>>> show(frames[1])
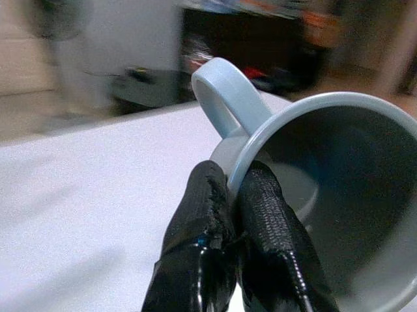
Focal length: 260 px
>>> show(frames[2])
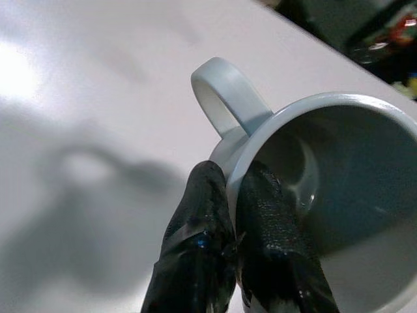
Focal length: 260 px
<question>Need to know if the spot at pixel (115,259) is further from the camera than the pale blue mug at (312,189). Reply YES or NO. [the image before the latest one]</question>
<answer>YES</answer>
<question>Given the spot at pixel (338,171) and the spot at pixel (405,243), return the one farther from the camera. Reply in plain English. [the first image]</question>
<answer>Checking the spot at pixel (338,171) against the spot at pixel (405,243), the farther from the camera turns out to be the spot at pixel (338,171).</answer>
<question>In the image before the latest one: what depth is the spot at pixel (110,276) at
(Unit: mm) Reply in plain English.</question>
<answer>The z-distance from the camera to the spot at pixel (110,276) is 246 mm.</answer>
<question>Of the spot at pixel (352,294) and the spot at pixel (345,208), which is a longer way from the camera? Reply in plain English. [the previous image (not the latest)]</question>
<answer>Comparing how far the spot at pixel (352,294) and the spot at pixel (345,208) are from the camera, the farther is the spot at pixel (345,208).</answer>
